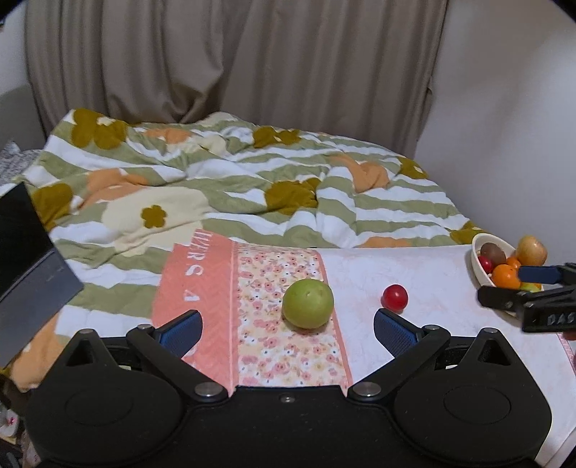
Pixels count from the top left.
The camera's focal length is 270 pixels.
If the small red fruit seen at [395, 298] tows the kiwi behind it, which way is the pair heading in the image, right or left?
A: right
B: left
B
If the kiwi were in the middle of the frame, which direction, right or left, would the camera turn to put the small red fruit seen at [395, 298] there instead?
A: left
B: right
A
Suppose the lens is sharp at the distance of the kiwi. Is the green fruit seen at [309, 299] blurry from being behind the focus or in front of the focus?
A: in front of the focus
B: behind the focus
A
